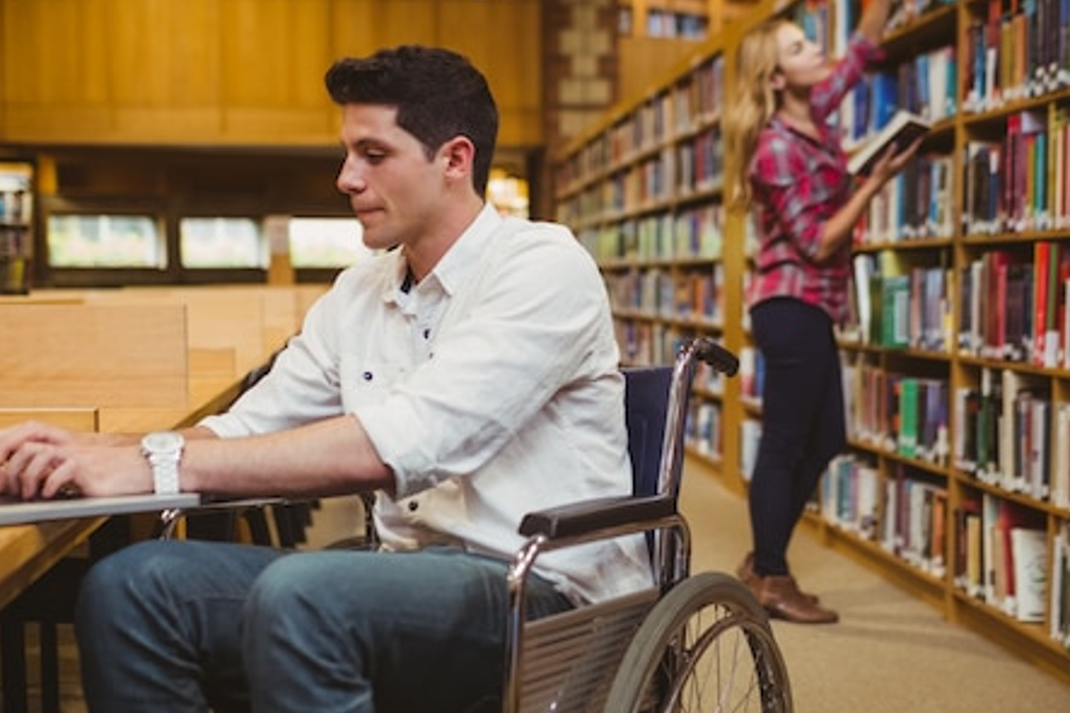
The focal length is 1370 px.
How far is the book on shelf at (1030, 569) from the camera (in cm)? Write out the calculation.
Opposite edges: (1028, 528), (1028, 622)
Actual size: about 22.9 cm
Size in pixels = 622 - 528 = 94 px
Distance from the camera = focal length * actual size / size in pixels = 1370 * 22.9 / 94 = 333.8 cm
